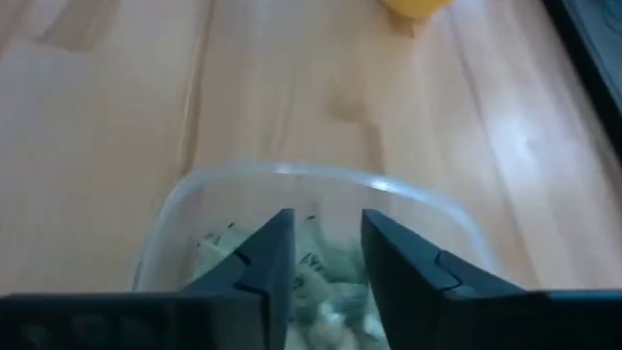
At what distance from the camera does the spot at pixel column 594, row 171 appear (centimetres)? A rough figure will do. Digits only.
27
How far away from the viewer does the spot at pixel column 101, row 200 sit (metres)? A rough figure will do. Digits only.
0.16
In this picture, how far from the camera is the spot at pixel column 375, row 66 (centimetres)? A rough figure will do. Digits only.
25
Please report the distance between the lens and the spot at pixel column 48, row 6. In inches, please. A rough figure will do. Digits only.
7
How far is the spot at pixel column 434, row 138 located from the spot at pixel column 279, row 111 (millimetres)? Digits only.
111
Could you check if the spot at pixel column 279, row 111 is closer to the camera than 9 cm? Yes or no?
no
